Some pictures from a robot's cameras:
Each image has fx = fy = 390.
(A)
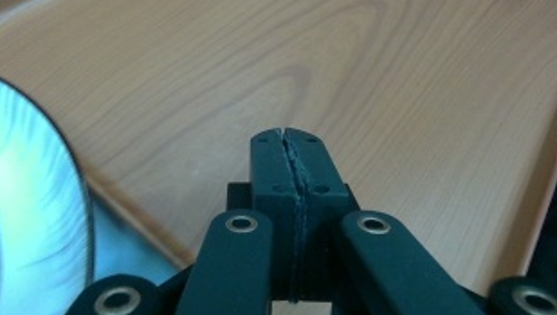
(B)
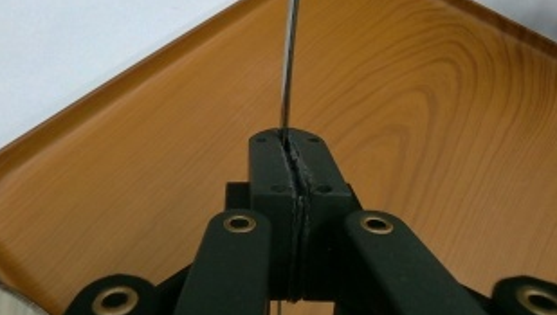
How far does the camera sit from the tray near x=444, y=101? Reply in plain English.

0.277 metres, roughly.

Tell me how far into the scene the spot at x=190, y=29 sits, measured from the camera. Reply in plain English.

0.256 metres or so.

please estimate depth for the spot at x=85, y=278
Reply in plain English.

I'd estimate 0.166 metres.

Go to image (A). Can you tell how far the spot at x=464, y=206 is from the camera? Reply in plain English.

The depth is 0.180 metres.

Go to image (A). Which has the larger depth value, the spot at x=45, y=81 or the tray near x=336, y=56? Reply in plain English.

The tray near x=336, y=56, it's more distant.

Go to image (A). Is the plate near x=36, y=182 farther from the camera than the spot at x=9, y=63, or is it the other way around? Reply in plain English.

The spot at x=9, y=63.

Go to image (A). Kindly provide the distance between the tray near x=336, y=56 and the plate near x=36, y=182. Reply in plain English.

0.159 metres or so.

